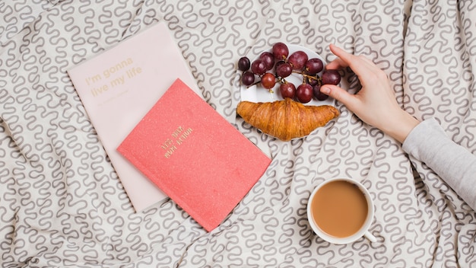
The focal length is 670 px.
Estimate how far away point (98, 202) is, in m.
0.915
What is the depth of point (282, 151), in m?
0.911
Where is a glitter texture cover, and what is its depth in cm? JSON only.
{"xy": [195, 155], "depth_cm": 91.1}
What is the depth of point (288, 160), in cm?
91.3
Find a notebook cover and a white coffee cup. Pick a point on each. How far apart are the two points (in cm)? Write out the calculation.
Notebook cover: at (130, 97), depth ≈ 92.3 cm
White coffee cup: at (355, 234), depth ≈ 85.1 cm
Difference across the image ≈ 34.6 cm
Depth difference = 92.3 − 85.1 = 7.2 cm
Total distance = √(difference across the image² + depth difference²) = √(34.6² + 7.2²) = 35.3 cm
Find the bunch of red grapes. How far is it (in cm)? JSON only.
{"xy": [284, 69], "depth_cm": 88.2}
